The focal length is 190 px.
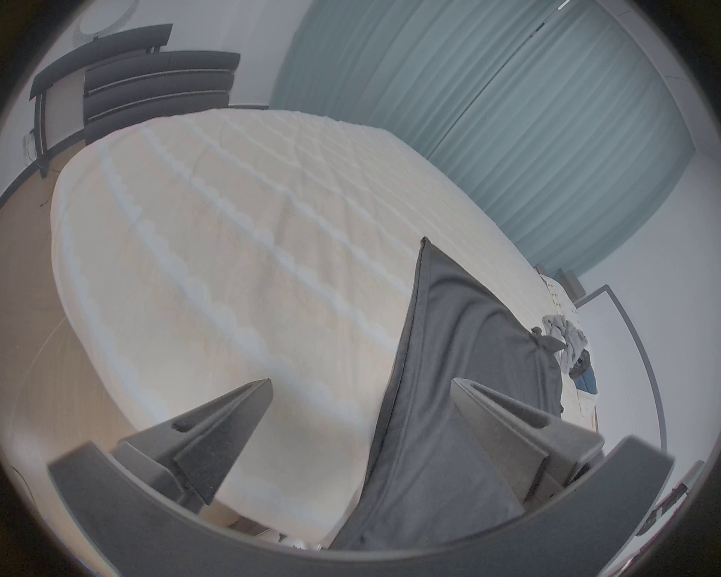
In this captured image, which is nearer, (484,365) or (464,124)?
(484,365)

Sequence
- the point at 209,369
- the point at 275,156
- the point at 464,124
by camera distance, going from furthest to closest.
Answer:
the point at 464,124 → the point at 275,156 → the point at 209,369

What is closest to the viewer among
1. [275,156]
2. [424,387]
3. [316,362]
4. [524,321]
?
[316,362]

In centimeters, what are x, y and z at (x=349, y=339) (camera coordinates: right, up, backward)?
(-0.9, -4.4, -16.6)

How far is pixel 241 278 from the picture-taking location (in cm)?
14.2

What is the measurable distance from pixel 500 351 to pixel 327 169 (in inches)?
16.52

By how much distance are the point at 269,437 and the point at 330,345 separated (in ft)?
0.27

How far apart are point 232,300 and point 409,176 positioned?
0.60 meters

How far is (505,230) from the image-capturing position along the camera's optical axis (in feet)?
4.42

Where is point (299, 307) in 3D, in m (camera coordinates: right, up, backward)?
(-0.050, -0.015, -0.158)

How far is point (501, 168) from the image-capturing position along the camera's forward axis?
1.09 metres

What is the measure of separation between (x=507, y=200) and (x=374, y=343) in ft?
5.54

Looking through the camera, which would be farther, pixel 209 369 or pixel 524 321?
pixel 524 321

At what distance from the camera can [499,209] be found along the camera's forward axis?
1265 mm

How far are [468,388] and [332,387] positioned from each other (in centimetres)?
9.7

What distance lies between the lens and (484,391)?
7.0 centimetres

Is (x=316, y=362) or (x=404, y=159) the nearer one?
(x=316, y=362)

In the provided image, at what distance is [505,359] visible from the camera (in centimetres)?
25.8

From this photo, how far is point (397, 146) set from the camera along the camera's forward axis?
810 mm

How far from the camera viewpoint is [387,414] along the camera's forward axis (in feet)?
0.46

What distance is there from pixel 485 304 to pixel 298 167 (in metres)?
0.39

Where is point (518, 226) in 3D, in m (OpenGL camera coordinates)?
(1.289, 0.510, -1.275)

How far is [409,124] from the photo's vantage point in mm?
1189
